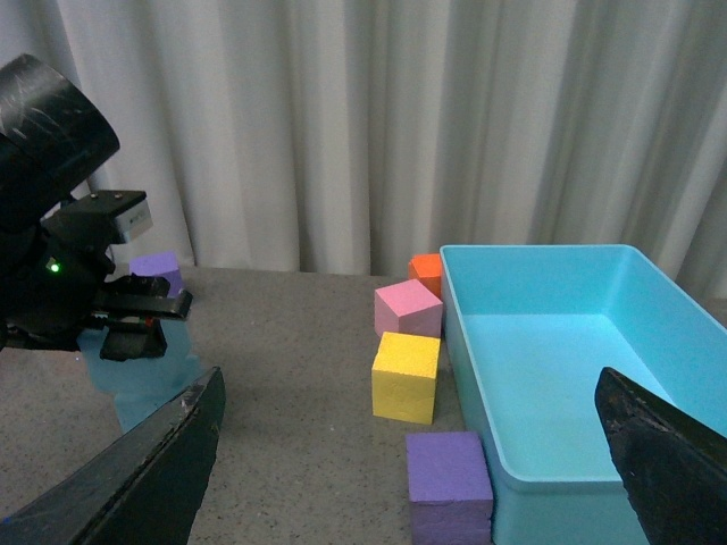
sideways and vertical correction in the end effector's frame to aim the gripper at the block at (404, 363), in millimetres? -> Right 29 millimeters, down 214 millimeters.
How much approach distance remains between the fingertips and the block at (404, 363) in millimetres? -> 253 millimeters.
